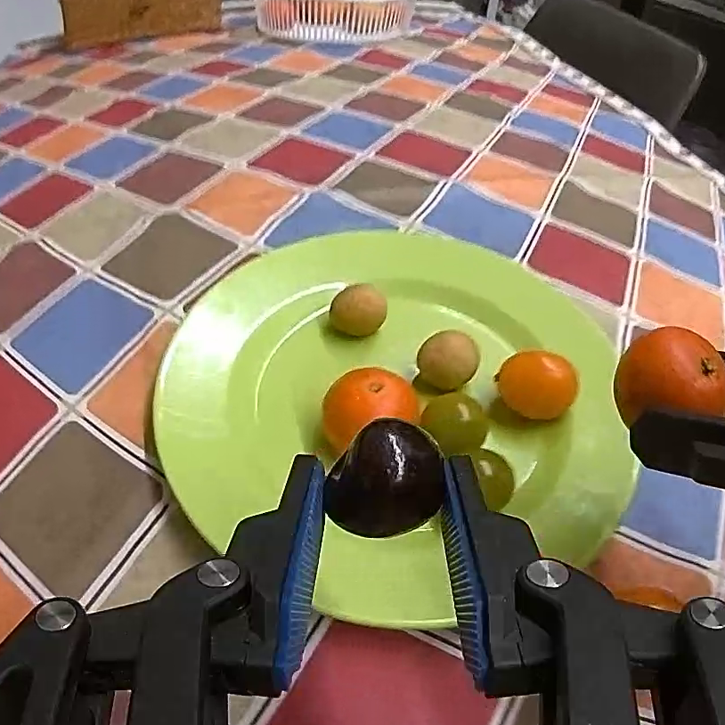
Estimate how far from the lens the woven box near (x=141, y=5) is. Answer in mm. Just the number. 653
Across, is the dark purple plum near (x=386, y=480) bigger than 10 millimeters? yes
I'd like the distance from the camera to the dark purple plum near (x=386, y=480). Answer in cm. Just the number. 10.9
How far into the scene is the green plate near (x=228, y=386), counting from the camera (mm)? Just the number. 235
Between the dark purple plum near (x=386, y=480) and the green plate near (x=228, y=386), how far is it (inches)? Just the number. 5.7
